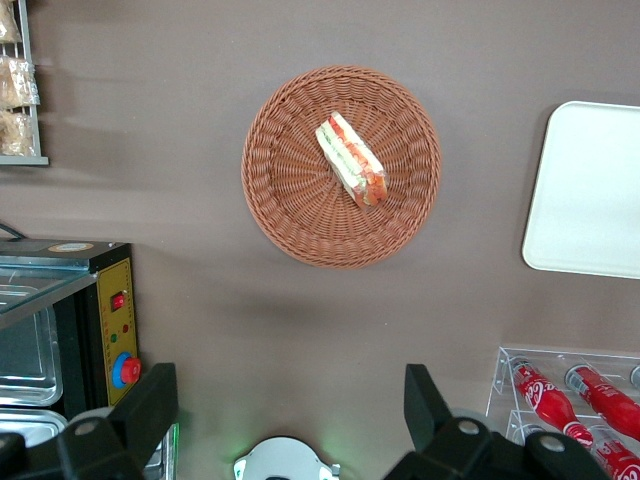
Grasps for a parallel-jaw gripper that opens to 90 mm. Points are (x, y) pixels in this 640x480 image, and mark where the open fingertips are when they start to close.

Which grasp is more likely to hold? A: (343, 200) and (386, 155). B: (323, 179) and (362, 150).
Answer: A

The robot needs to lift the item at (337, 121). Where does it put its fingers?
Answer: [[329, 180], [385, 149]]

